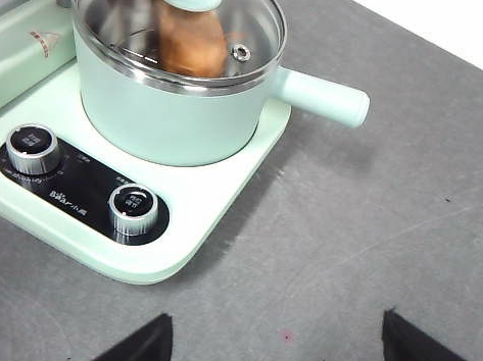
Question: Find the gripper-frame vertical offset from the pointing axis to the potato at <190, 39>.
Answer: up by 7.2 cm

Question: Gripper needs to go left or right to reach the potato at <190, 39>?
Answer: left

Question: To center the lid at <237, 20> on the gripper's axis, what sideways and vertical motion is required?
Answer: left by 3.2 cm, up by 8.6 cm

